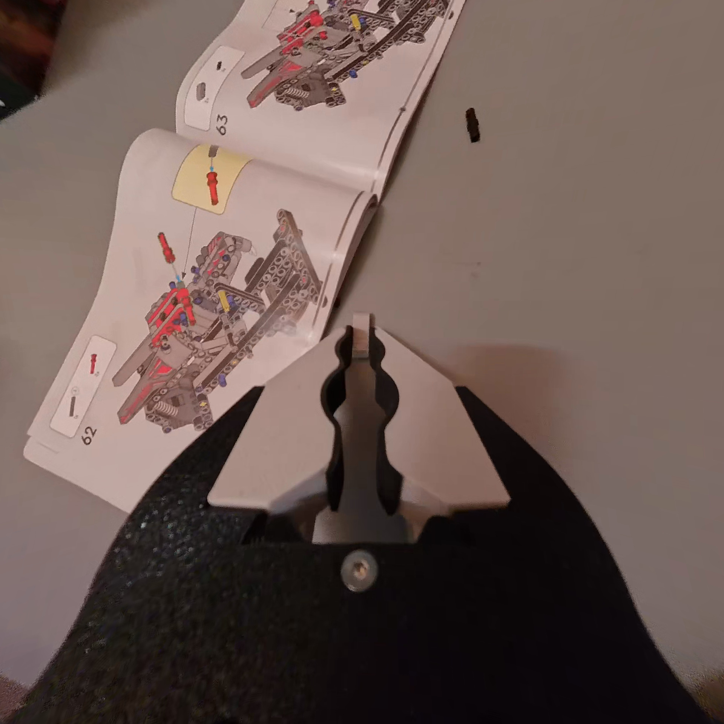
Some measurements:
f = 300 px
the depth at the open instruction booklet near (243, 243)? (Unit: cm) Tell me briefly. It's about 15.1 centimetres away.
What distance is the spot at pixel (215, 381) from the camera at? (Unit: cm) Tell me briefly. Around 15.6 centimetres.
Please tell me the depth of the spot at pixel (690, 643) as seen from the camera. (Unit: cm) Tell me briefly. I'd say 12.5 centimetres.
Give me the depth of the grey table near (548, 235). (Unit: cm) Tell me briefly. Roughly 15.2 centimetres.
Give me the range from the camera to the spot at pixel (567, 55). (Unit: cm) Tell me briefly. Around 16.2 centimetres.
Is it the case that the spot at pixel (64, 4) lies farther from the camera than the small black pin near (473, 124)? (yes/no) yes
The spot at pixel (370, 293) — depth? (Unit: cm) Tell me briefly. I'd say 15.7 centimetres.
